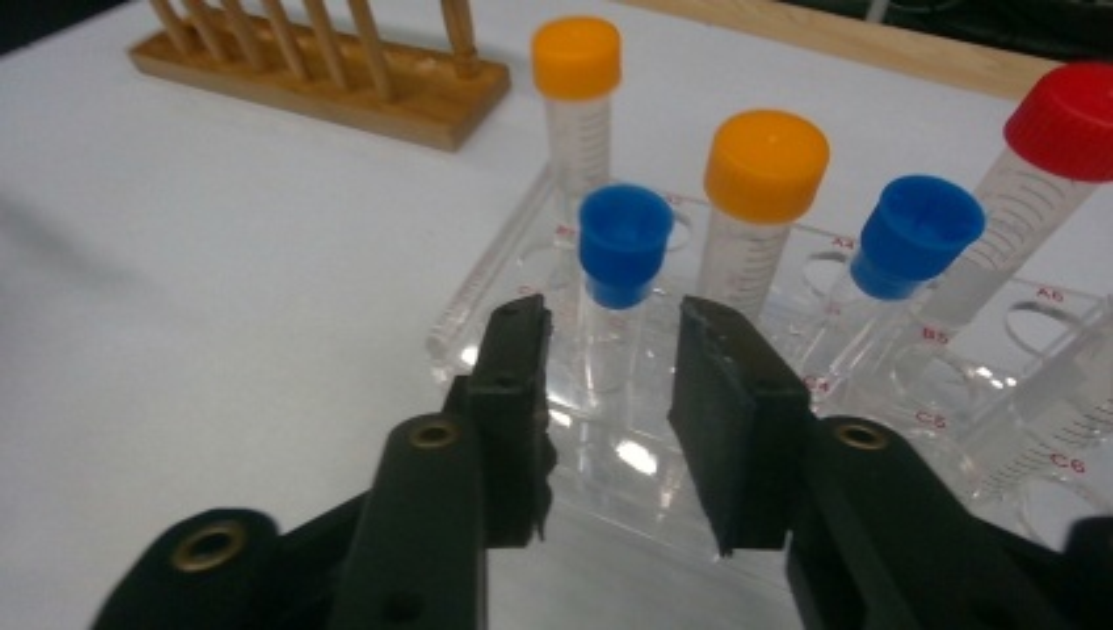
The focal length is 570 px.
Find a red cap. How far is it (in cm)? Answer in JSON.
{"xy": [1061, 124], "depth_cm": 9.7}
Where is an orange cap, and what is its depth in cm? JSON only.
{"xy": [767, 164], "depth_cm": 10.0}
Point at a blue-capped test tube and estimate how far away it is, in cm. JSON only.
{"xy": [623, 211], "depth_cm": 10.1}
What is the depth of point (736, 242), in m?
0.114
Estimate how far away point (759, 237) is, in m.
0.110
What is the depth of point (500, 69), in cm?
32.1
